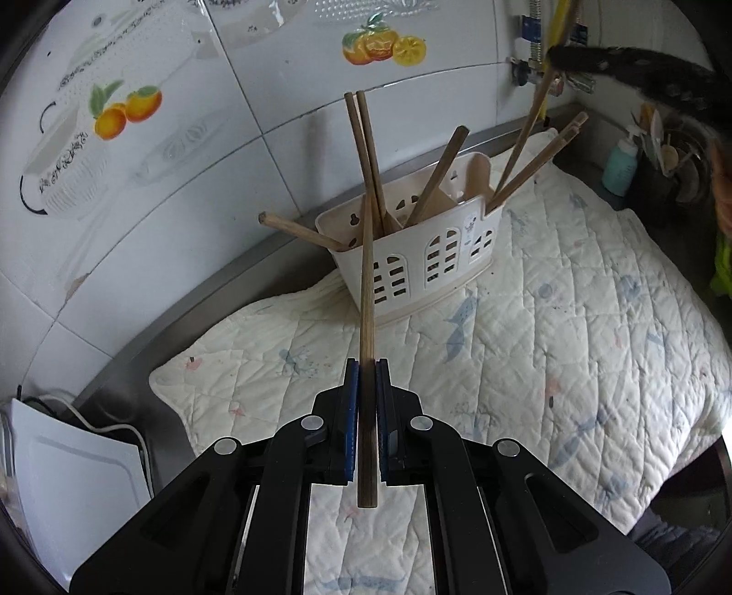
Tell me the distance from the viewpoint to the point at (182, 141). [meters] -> 0.174m
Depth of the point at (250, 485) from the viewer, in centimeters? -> 6.2cm
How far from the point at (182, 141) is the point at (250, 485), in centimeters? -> 25.0cm
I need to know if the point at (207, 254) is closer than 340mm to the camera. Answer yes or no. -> yes
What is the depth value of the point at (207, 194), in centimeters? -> 22.3cm
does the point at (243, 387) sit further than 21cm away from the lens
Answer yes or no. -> yes
